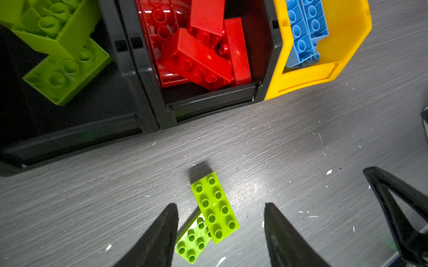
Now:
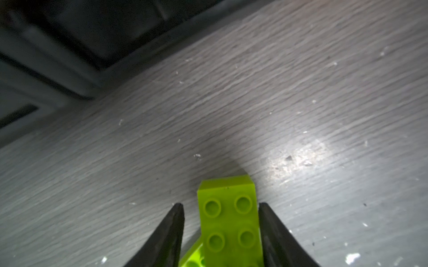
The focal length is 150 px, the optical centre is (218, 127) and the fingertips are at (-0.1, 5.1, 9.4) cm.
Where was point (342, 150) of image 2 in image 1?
[257, 165]
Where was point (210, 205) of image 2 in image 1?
[198, 188]
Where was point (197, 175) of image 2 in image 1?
[192, 176]
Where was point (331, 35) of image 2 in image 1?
[253, 118]
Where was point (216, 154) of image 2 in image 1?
[203, 164]
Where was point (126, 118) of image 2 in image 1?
[158, 142]
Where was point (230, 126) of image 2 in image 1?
[212, 150]
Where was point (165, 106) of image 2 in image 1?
[181, 137]
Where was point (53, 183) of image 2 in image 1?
[88, 181]
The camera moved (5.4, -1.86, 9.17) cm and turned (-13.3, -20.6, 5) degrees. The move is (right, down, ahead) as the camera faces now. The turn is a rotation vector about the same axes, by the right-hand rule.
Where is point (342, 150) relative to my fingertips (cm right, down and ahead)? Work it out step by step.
In image 1: (257, 165)
Lens distortion: small, but non-square pixels can throw off triangulation
Depth ~ 9.2 cm
Right of the camera = (x - centre x) * depth / focal length = (342 - 218) * 9.2 / 150 = 7.6 cm
Down from the camera = (y - centre y) * depth / focal length = (150 - 127) * 9.2 / 150 = 1.4 cm
Offset = (right, down, depth) - fingertips = (7.6, 1.4, 9.2) - (-0.1, 5.1, 9.4) = (7.7, -3.7, -0.2) cm
Between the fingers? no
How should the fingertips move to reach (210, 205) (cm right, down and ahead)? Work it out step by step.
In image 1: (198, 188)
Lens distortion: small
Without the rotation = (198, 188) rotated by (13.3, 20.6, -5) degrees = (256, 150)
Parallax in y = 150 - 205 = -55 px
Pixels from centre = 150 - 127 = 23 px
Depth = (focal length * move down - pixels from centre * move ahead) / parallax = (150 * (-1.86) - 23 * 9.17) / (-55) = (-279 - 210.91) / (-55) = -489.91 / (-55) = 8.9 cm
Right of the camera ~ -0.5 cm
Down from the camera ~ 4.3 cm
Offset = (right, down, depth) - fingertips = (-0.5, 4.3, 8.9) - (-0.1, 5.1, 9.4) = (-0.4, -0.8, -0.5) cm
Between the fingers? yes
